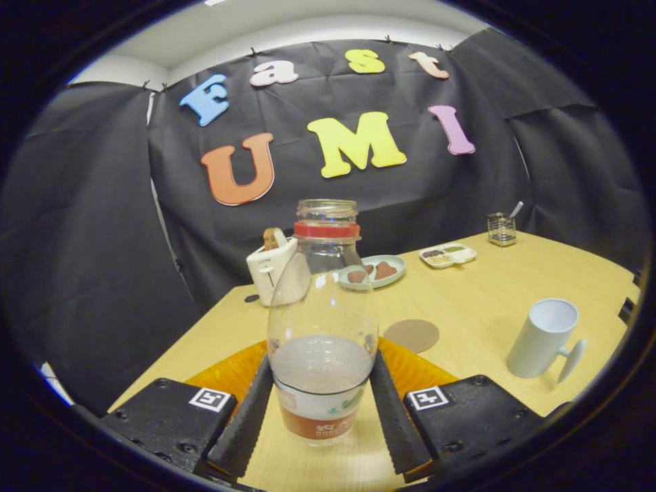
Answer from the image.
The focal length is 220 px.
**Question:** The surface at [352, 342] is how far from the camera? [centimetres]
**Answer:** 9.6 centimetres

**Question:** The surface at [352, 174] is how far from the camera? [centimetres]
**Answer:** 78.7 centimetres

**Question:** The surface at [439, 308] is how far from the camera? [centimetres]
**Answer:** 37.9 centimetres

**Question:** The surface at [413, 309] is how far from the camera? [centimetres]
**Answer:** 40.1 centimetres

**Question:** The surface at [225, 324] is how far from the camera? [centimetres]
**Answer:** 49.5 centimetres

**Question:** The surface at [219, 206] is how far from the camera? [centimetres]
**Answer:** 80.0 centimetres

